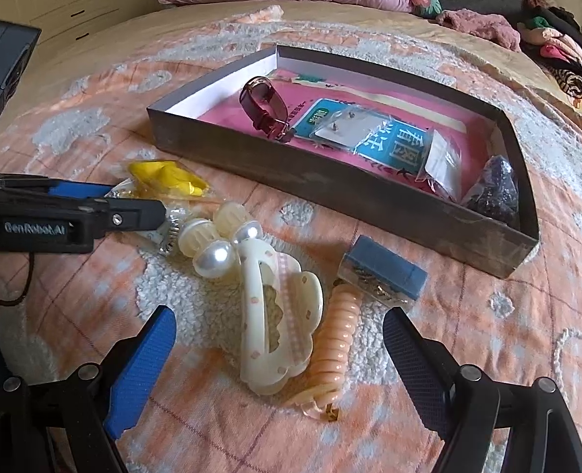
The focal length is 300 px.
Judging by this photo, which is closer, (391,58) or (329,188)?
(329,188)

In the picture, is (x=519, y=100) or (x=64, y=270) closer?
(x=64, y=270)

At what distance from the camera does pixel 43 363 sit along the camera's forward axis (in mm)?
129

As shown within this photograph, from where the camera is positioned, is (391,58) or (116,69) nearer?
(116,69)

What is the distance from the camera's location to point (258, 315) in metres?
0.13

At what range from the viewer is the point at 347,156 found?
23.0cm

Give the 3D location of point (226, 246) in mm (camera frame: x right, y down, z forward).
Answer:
(-34, 5, 154)

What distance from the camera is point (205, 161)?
8.73 inches

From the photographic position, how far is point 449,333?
0.476 ft

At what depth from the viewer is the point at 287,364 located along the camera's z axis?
11.9cm

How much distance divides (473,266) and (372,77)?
10.32 inches

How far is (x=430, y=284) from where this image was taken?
16.6 centimetres

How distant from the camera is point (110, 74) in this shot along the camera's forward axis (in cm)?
36.1

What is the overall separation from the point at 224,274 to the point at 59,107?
44.1cm

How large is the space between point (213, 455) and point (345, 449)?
2.41 inches

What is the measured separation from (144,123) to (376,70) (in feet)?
0.90

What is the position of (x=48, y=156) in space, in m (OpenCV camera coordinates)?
(-0.278, -0.092, 0.251)
